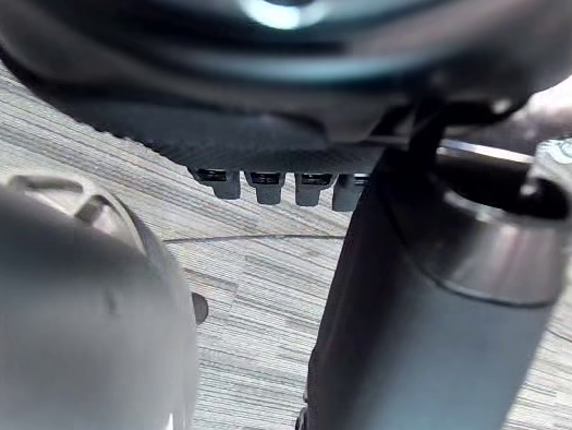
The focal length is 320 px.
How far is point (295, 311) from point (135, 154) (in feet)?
1.29

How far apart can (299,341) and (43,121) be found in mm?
555

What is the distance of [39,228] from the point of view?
0.10m

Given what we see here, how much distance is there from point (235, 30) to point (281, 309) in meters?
0.60

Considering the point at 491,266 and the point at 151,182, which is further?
the point at 151,182

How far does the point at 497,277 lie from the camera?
0.04m

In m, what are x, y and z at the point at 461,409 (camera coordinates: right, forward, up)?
(0.027, 0.046, -0.030)

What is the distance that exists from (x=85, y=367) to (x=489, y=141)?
0.09 m

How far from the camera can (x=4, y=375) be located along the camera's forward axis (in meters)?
0.09

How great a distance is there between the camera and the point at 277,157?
0.06 m

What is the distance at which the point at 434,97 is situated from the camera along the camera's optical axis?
4.3 cm

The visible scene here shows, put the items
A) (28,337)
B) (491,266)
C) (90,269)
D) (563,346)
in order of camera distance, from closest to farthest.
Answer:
(491,266) < (28,337) < (90,269) < (563,346)

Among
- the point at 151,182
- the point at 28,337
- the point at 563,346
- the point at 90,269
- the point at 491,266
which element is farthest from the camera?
the point at 563,346

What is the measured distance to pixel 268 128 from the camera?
0.162ft

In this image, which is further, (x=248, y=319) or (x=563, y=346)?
(x=563, y=346)

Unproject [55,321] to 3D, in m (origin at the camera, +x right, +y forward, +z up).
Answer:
(-0.053, 0.075, -0.025)

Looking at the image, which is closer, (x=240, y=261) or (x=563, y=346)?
(x=240, y=261)

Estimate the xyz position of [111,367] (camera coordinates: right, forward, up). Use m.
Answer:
(-0.046, 0.084, -0.040)

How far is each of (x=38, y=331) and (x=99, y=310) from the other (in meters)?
0.02

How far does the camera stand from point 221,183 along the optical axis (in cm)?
12.3

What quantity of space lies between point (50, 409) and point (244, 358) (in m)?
0.55

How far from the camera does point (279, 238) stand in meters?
0.62

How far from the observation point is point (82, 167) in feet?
1.70
